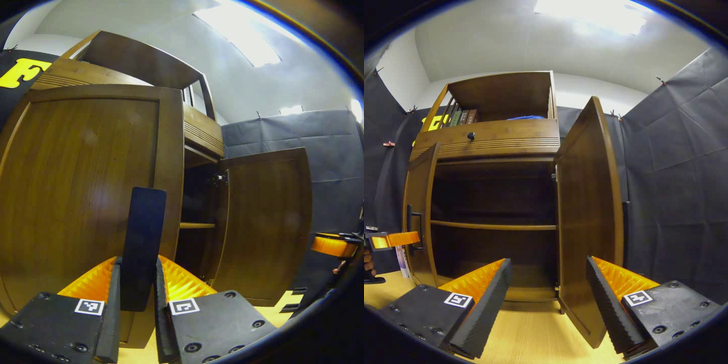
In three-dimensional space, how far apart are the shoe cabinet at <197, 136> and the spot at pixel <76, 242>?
41.2 centimeters
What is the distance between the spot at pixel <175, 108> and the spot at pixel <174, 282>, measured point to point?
22.1 centimeters
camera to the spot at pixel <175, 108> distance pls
20.4 centimeters
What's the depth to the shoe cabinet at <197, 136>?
44.5 centimeters
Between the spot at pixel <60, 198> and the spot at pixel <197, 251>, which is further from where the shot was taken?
The spot at pixel <197, 251>
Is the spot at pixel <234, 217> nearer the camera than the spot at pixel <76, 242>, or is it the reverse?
The spot at pixel <76, 242>
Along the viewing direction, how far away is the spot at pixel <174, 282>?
9.1 centimeters
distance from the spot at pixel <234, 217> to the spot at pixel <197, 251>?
19.0 centimeters
